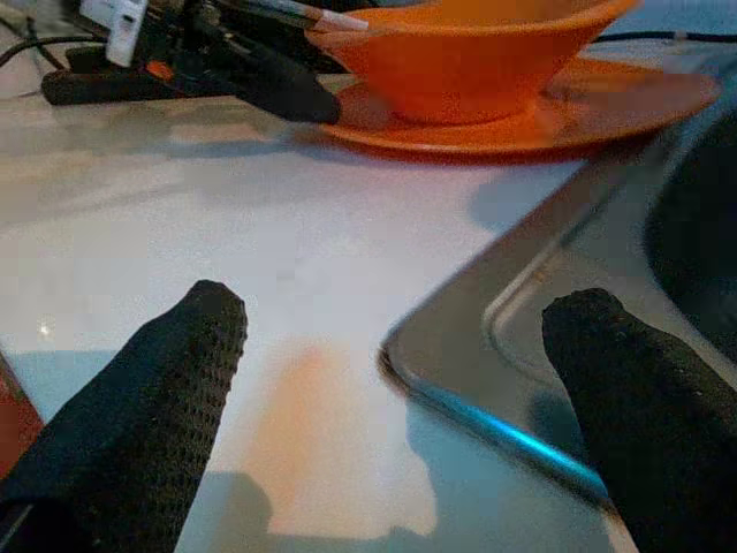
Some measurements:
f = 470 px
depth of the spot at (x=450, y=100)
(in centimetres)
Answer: Maybe 25 centimetres.
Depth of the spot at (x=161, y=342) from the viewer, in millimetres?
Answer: Close to 70 millimetres.
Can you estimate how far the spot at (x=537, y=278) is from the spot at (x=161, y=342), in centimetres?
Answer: Best guess: 11 centimetres.
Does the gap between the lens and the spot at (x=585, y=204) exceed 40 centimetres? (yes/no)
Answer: no
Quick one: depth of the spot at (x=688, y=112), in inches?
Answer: 9 inches, roughly.
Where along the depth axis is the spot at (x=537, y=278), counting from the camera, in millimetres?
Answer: It's about 141 millimetres away.
